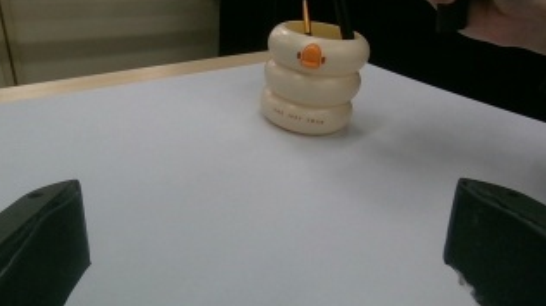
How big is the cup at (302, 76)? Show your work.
Physical size: about 9.8 cm
Opposite edges: (264, 72), (360, 84)
Apparent size = sqrt((360 - 264)^2 + (84 - 72)^2) = 97 px
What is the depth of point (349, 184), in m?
0.32
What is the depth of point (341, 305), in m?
0.21
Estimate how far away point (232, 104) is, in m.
0.45
